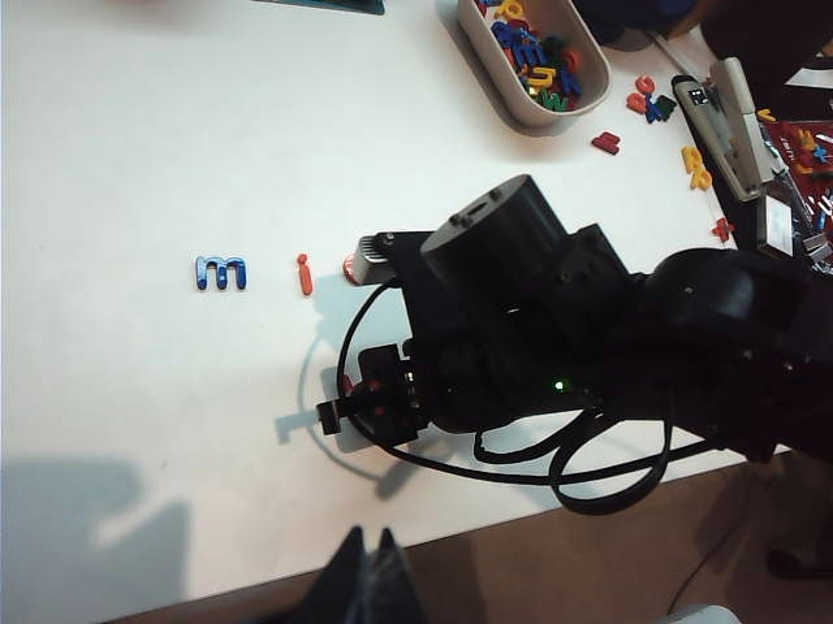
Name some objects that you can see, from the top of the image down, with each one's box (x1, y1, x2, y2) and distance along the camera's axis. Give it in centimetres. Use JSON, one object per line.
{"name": "white plastic container", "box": [458, 0, 609, 126], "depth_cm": 61.3}
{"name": "grey stapler", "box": [673, 57, 773, 202], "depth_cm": 68.8}
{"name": "blue letter m", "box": [195, 256, 246, 290], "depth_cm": 42.8}

